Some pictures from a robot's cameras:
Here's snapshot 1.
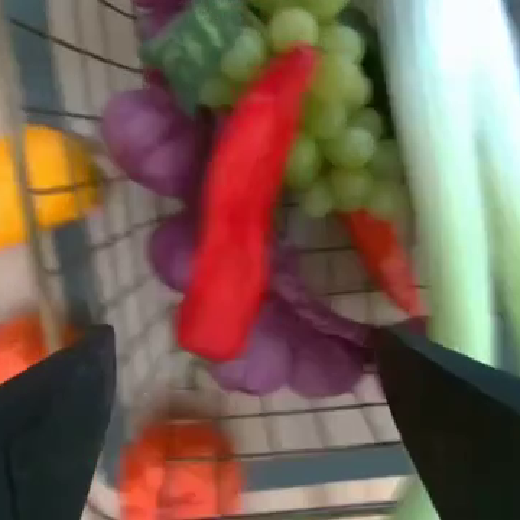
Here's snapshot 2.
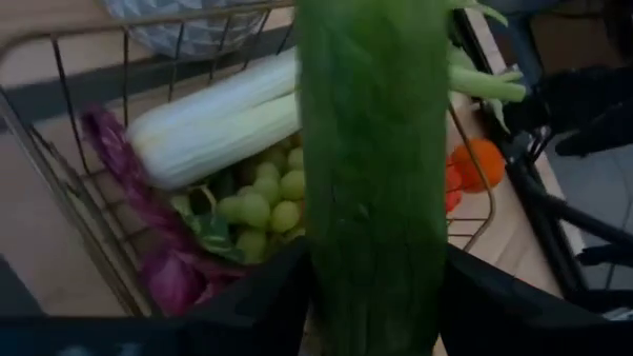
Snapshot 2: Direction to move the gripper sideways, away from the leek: right.
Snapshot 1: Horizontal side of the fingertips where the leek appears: right
